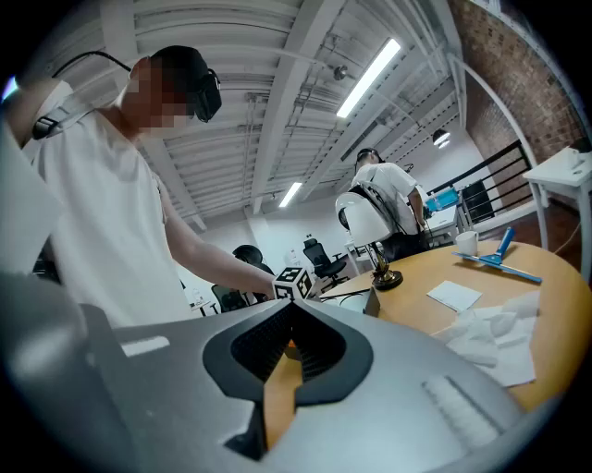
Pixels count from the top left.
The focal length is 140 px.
<question>Please report the distance between the lens and the lamp seen at (379, 262).
[A] 519 mm [B] 310 mm</question>
<answer>[A]</answer>
<question>How far is point (256, 276) from where the picture was taken?
[A] 168 mm [B] 327 mm [C] 634 mm</question>
<answer>[B]</answer>
<question>Need the farther of point (203, 273) and point (228, 308) from the camera.
[A] point (228, 308) [B] point (203, 273)</question>
<answer>[A]</answer>
<question>is point (379, 175) closer than 400 mm to the camera
[A] No [B] Yes</question>
<answer>[A]</answer>
<question>How much farther off is point (373, 165) than point (409, 189)?
[A] 65 mm [B] 42 mm [C] 100 mm [D] 156 mm</question>
<answer>[D]</answer>
<question>Estimate depth: point (379, 171).
[A] 883 mm [B] 478 mm [C] 259 mm [D] 140 mm</question>
<answer>[A]</answer>
<question>Could you work out the distance between point (409, 189) and point (379, 175)?
[A] 232 mm [B] 152 mm</question>
<answer>[A]</answer>
